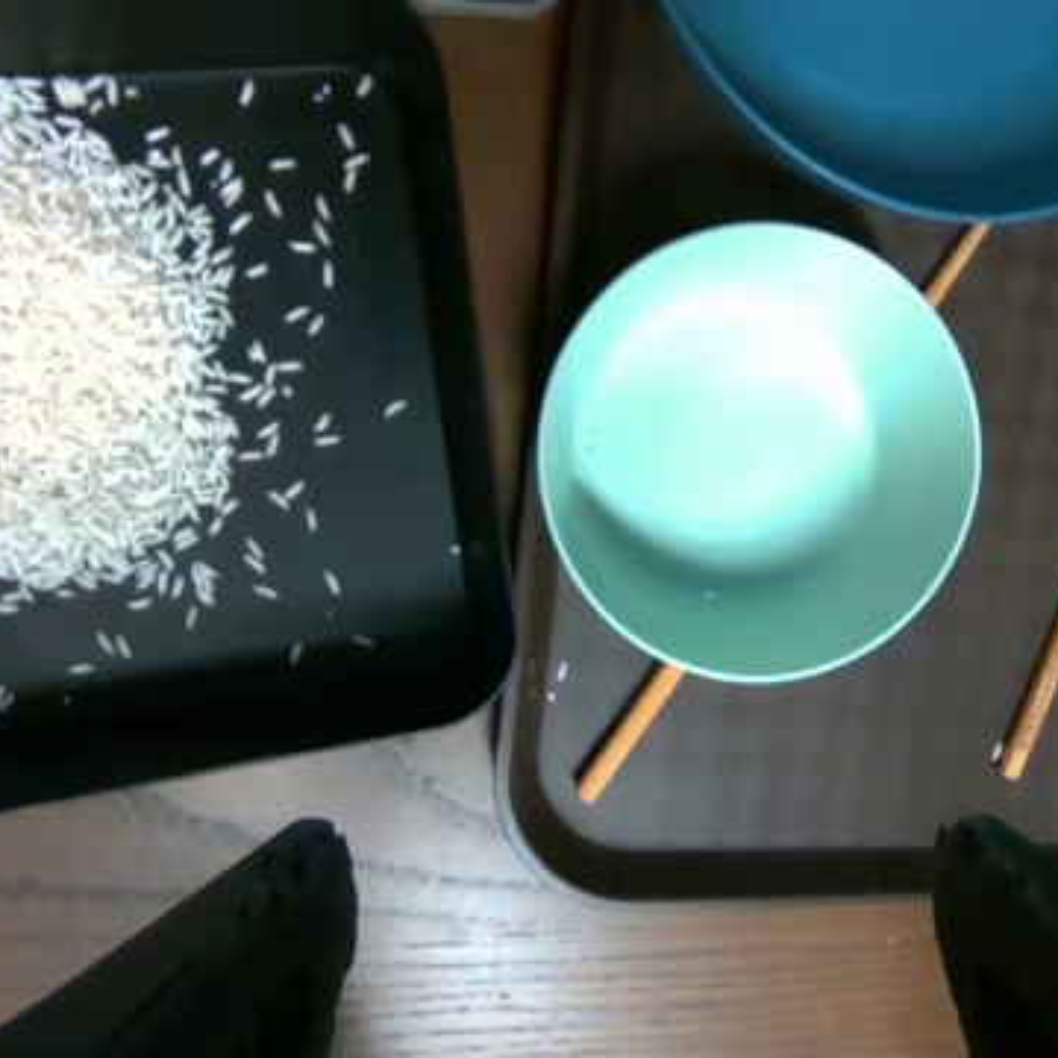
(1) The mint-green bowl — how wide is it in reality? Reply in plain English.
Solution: The real width of the mint-green bowl is roughly 4.7 inches.
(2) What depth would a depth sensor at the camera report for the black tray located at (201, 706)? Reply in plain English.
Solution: The range from the camera to the black tray located at (201, 706) is 10.6 inches.
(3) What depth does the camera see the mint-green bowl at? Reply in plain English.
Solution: The mint-green bowl appears at a camera distance of 11.6 inches.
